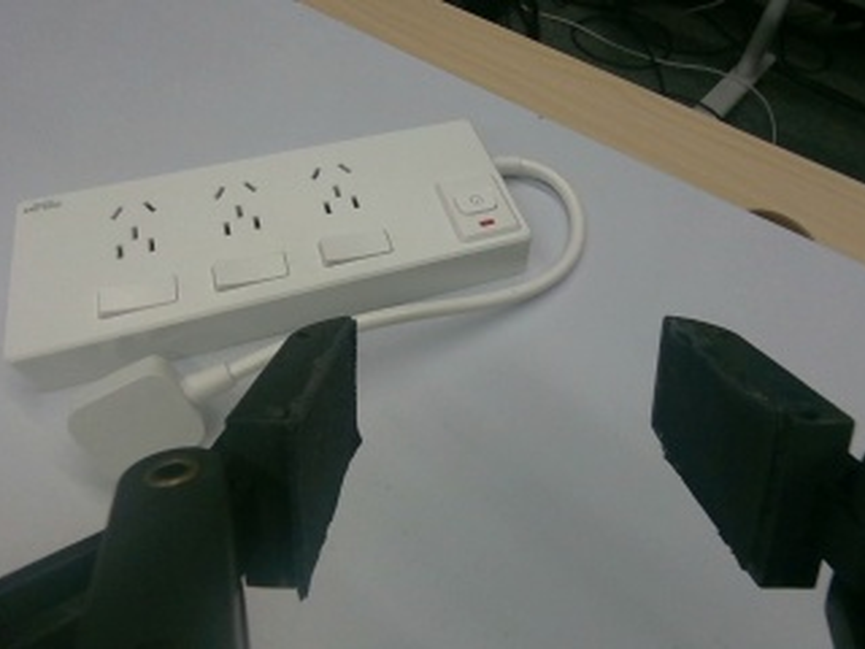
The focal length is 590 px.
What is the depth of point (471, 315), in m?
0.263
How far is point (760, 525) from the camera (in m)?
0.073
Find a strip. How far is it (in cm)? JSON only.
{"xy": [260, 244], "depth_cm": 25.0}
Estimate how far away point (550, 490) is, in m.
0.220
